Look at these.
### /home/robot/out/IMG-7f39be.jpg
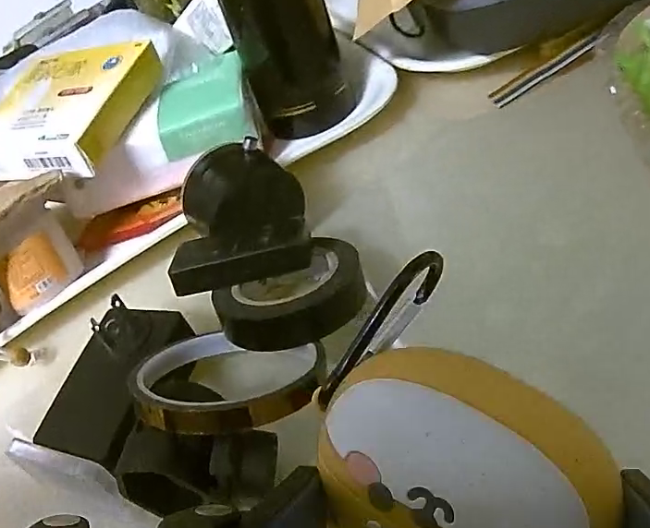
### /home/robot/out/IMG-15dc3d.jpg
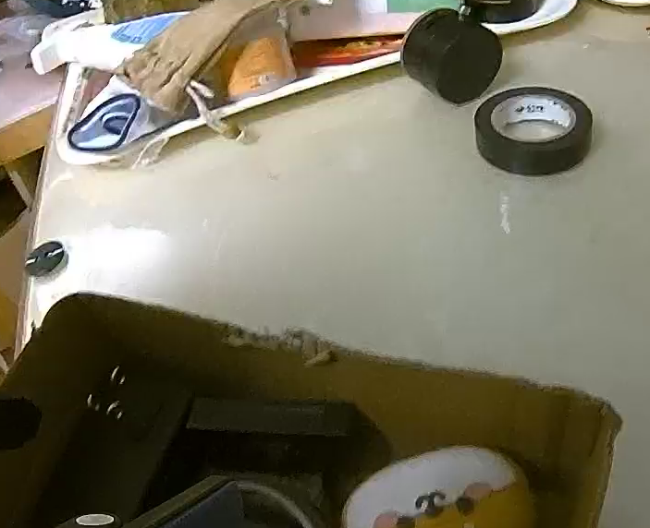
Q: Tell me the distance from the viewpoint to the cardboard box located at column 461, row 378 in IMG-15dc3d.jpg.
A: 223 millimeters.
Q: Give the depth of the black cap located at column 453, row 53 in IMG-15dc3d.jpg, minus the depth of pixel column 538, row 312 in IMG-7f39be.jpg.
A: 134 millimeters.
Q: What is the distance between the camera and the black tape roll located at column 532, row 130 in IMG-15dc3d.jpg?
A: 422 millimeters.
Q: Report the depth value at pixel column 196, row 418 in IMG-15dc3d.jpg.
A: 273 millimeters.
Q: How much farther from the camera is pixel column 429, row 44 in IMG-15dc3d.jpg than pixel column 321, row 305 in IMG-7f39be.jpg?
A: 135 millimeters.
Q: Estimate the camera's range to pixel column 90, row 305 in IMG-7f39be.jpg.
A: 415 millimeters.
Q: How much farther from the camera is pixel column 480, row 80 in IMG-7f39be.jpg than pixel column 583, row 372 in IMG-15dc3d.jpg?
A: 149 millimeters.
